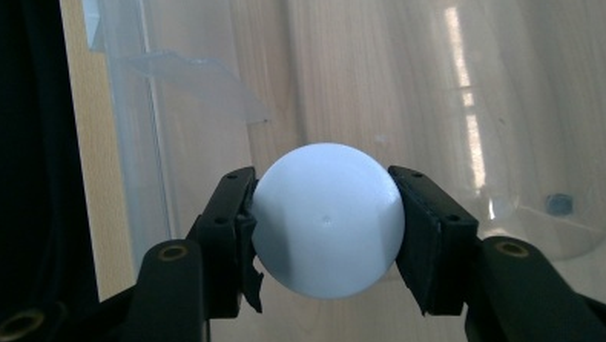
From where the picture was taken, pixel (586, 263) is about 16.5 centimeters away.
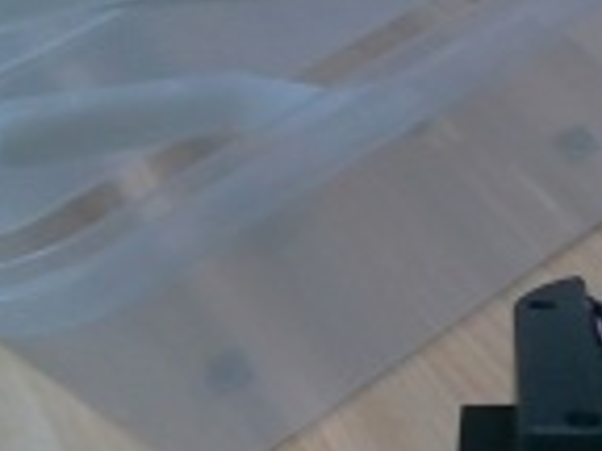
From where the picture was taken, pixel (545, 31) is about 17.2 centimeters away.
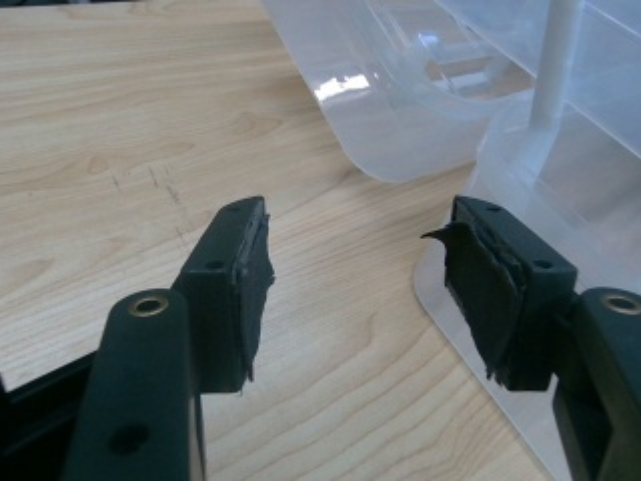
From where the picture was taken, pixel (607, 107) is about 14.1 centimeters away.
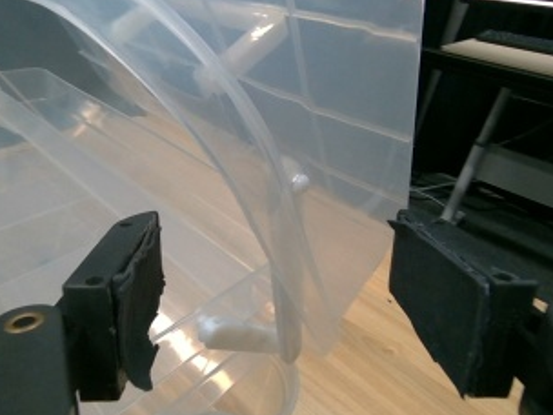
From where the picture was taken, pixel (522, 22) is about 157.4 centimeters away.
